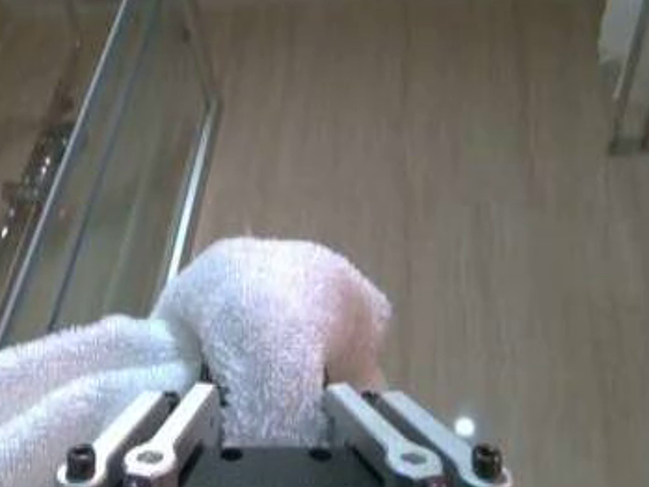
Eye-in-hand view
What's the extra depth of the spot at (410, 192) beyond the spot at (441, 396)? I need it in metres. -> 0.23 m.
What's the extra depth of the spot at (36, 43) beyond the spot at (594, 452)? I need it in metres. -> 0.69 m.
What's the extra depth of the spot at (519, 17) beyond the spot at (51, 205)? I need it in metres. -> 0.74 m.
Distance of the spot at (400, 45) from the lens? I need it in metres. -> 1.75 m.
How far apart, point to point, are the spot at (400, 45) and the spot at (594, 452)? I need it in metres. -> 0.93 m.
